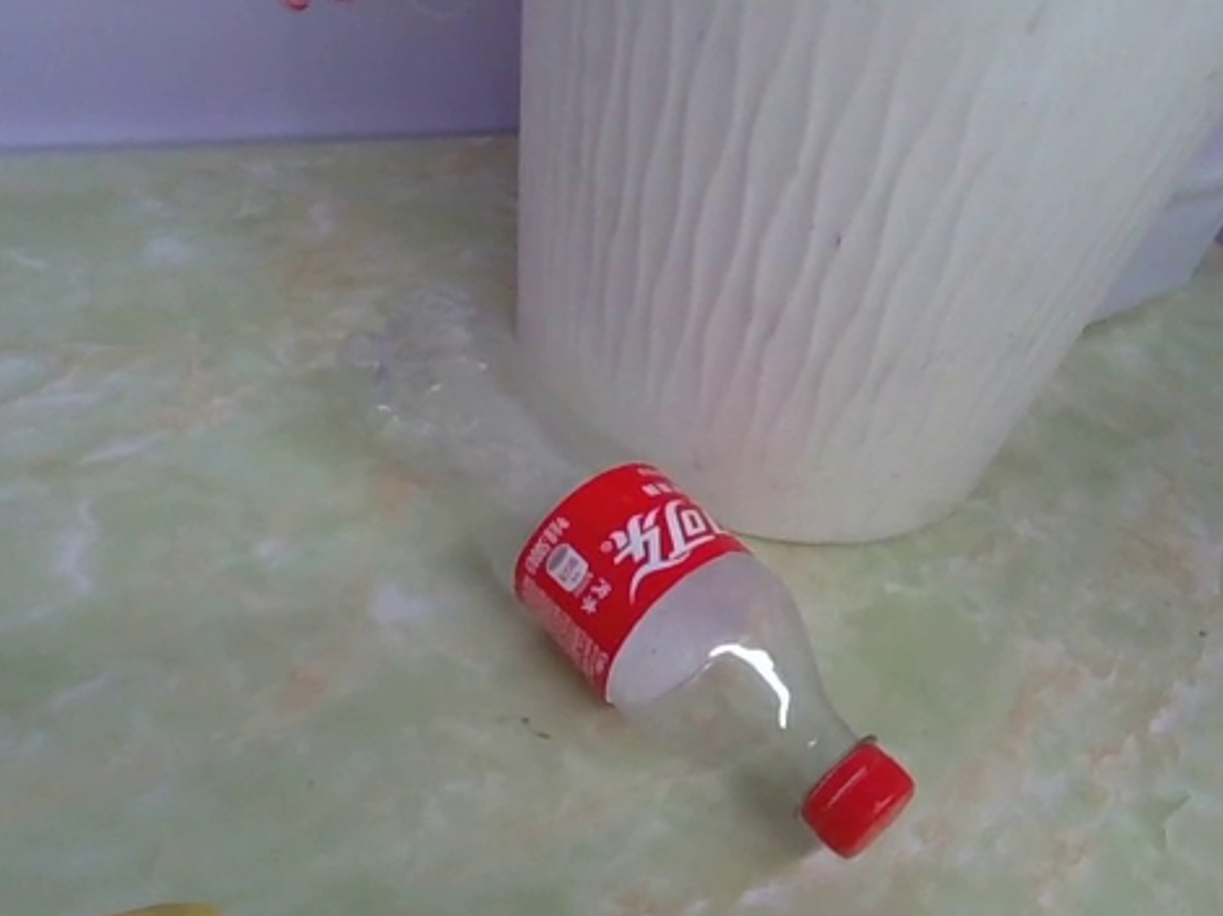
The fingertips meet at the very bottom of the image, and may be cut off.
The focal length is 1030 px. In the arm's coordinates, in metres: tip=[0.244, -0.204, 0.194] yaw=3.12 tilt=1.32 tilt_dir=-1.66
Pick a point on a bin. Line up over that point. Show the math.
Bin: pixel (883, 214)
Where the gripper would land: below the picture
Error right in the picture ≈ 0.050 m
Error up in the picture ≈ 0.241 m
Picture right, in the arm's axes = (cos(yaw), sin(yaw)) = (cos(3.12), sin(3.12)) = (-1.000, 0.022)
Picture up, in the arm's axes = (-sin(yaw), cos(yaw)) = (-0.022, -1.000)
Move = error right * picture right + error up * picture up = 0.050 * (-1.000, 0.022) + 0.241 * (-0.022, -1.000) = (-0.055, -0.240) m
New position = tip + move = (0.244, -0.204) + (-0.055, -0.240) = (0.189, -0.444) m
Distance to move = sqrt((-0.055)^2 + (-0.240)^2) = 0.246 m
Lined up already (within 0.02 m)? 0.246 >= 0.02, so no
